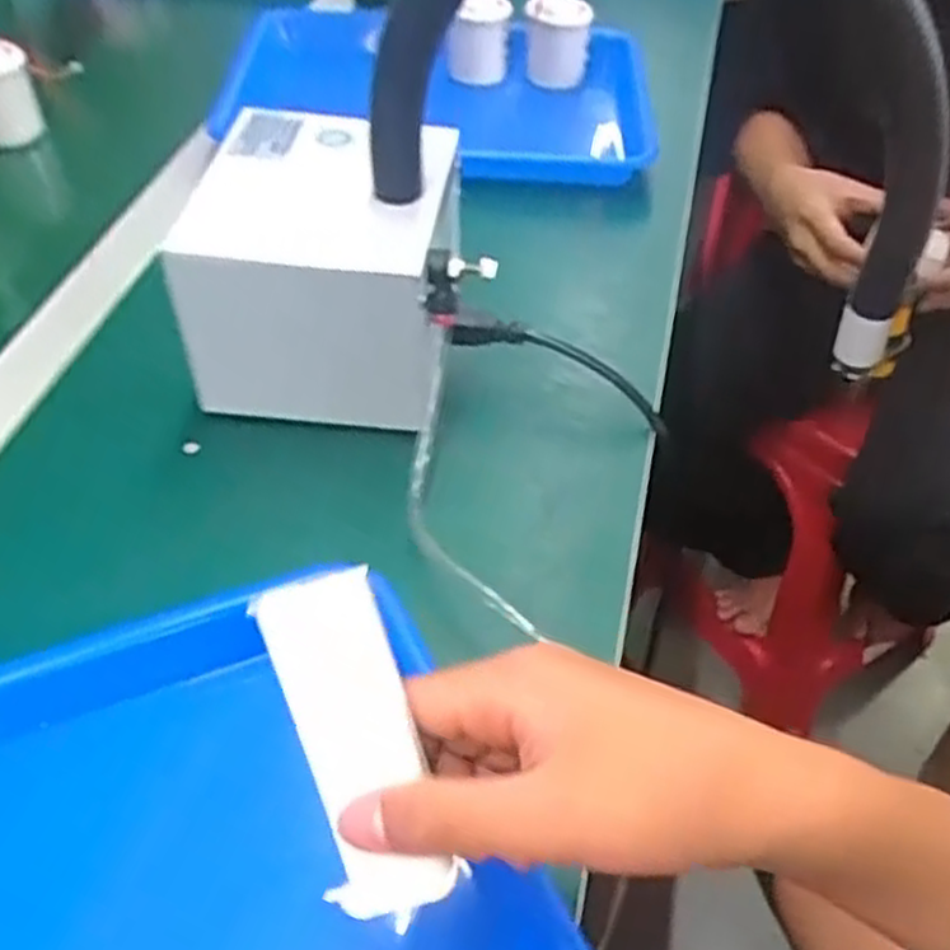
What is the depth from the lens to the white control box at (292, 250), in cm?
56.2
